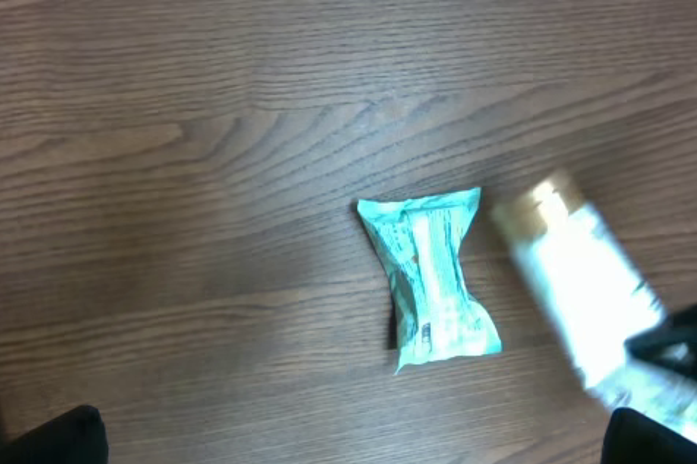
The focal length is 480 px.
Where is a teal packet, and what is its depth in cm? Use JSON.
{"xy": [415, 227], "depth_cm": 33.7}
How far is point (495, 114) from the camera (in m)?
0.350
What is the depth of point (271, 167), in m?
0.332
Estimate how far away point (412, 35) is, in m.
0.333
